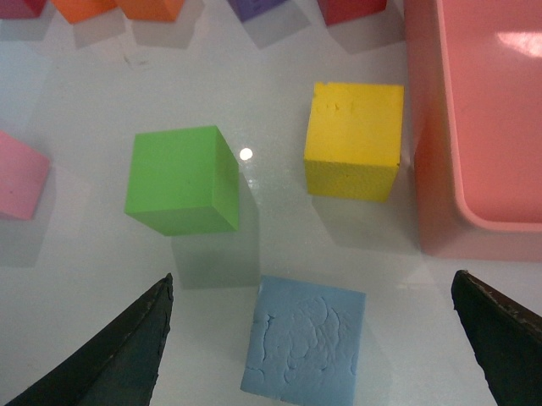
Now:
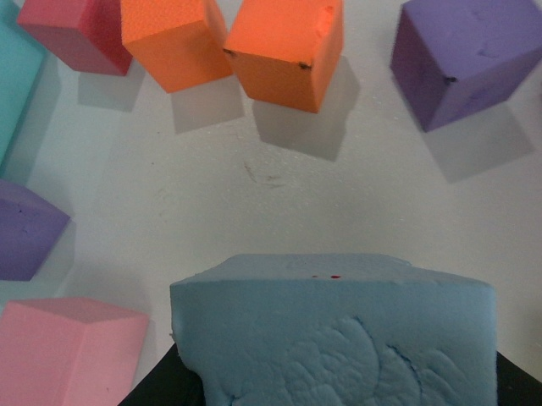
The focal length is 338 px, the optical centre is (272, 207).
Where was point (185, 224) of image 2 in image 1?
[81, 102]
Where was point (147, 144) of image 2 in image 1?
[54, 58]
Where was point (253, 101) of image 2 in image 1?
[132, 21]
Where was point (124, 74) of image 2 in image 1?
[38, 15]
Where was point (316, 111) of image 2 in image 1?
[173, 20]
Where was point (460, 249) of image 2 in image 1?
[266, 84]
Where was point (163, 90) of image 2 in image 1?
[67, 24]
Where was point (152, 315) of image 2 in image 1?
[54, 163]
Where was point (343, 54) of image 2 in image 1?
out of view
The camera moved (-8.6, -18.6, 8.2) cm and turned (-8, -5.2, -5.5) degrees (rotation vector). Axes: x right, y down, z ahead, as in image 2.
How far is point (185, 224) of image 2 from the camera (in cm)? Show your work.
Same point in image 1: (81, 102)
Lens distortion: small
Corrected for the turn = (81, 102) rotated by (8, 5.2, 5.5) degrees = (123, 37)
Disparity in y = 37 - 224 = -187 px
Pixels from centre = 37 - 207 = -170 px
Depth = (focal length * move down - pixels from centre * move ahead) / disparity = (338 * (-18.6) - (-170) * 8.2) / (-187) = (-6286.8 - (-1394)) / (-187) = -4892.8 / (-187) = 26.2 cm
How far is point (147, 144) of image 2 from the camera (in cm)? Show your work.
Same point in image 1: (54, 58)
Lens distortion: small
Corrected for the turn = (54, 58) rotated by (8, 5.2, 5.5) degrees = (98, -13)
Disparity in y = -13 - 144 = -157 px
Pixels from centre = -13 - 207 = -220 px
Depth = (focal length * move down - pixels from centre * move ahead) / disparity = (338 * (-18.6) - (-220) * 8.2) / (-157) = (-6286.8 - (-1804)) / (-157) = -4482.8 / (-157) = 28.6 cm
